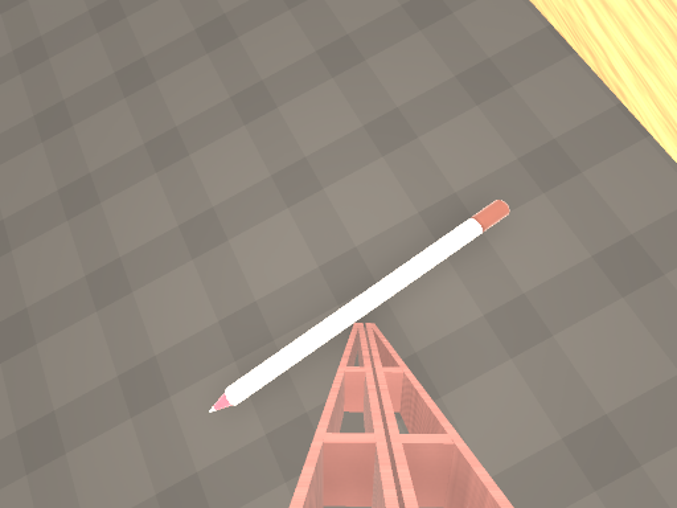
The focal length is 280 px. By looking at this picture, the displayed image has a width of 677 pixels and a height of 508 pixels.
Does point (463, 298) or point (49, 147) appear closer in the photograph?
point (463, 298)

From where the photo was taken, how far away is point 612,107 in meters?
0.12

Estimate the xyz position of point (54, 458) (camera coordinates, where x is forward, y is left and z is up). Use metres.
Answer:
(0.110, 0.113, -0.082)

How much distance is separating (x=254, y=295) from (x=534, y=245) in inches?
4.49

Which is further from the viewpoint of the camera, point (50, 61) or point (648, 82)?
point (50, 61)

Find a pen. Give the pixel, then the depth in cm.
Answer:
[362, 304], 10.3 cm

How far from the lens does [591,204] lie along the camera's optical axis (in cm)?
10.9

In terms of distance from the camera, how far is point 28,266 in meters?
0.13

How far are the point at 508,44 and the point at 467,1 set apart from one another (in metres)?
0.03

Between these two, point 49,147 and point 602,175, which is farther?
point 49,147

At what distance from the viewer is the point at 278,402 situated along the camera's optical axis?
106 millimetres

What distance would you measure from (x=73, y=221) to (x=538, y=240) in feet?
0.67

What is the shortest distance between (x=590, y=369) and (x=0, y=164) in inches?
10.90

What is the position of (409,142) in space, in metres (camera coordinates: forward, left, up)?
(0.121, -0.031, 0.049)

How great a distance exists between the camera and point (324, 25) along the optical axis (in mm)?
136

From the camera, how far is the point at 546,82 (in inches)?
4.73

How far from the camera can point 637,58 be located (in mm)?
119

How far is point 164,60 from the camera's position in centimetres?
14.1
